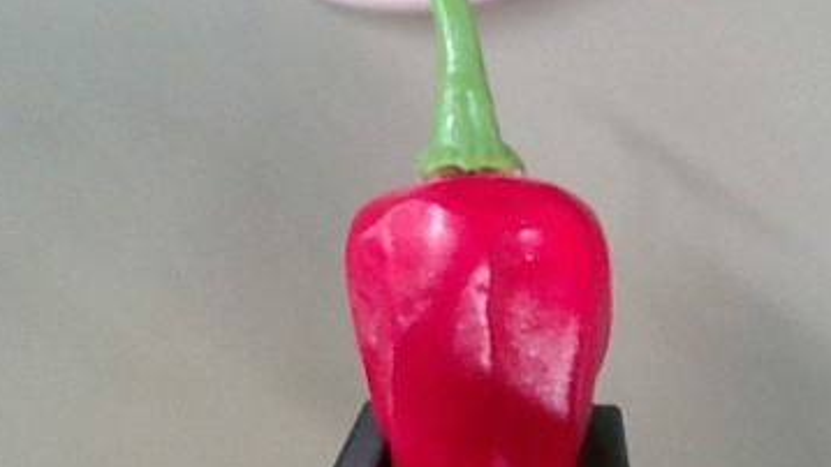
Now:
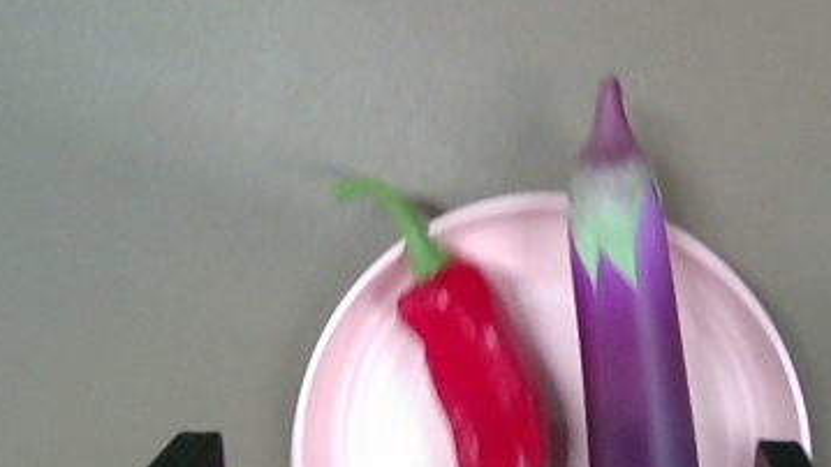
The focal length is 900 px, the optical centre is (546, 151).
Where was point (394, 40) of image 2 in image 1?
out of view
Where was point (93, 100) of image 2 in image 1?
out of view
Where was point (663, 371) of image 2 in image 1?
out of view
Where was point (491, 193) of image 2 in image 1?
out of view
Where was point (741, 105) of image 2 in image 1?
out of view
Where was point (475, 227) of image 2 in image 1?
out of view
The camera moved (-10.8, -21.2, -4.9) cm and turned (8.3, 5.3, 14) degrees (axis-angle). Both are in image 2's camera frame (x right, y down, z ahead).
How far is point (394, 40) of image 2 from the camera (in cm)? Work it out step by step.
Same point in image 1: out of view, so can't triangulate
Depth by eye ≈ 38.0 cm
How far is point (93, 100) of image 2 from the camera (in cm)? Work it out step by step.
Same point in image 1: out of view, so can't triangulate
Depth by eye ≈ 38.5 cm
